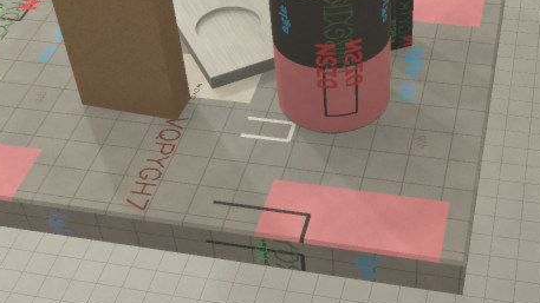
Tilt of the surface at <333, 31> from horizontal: 90°
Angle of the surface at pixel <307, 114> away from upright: 0°
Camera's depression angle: 43°
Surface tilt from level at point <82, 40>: 90°
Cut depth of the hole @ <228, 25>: 0.3 cm
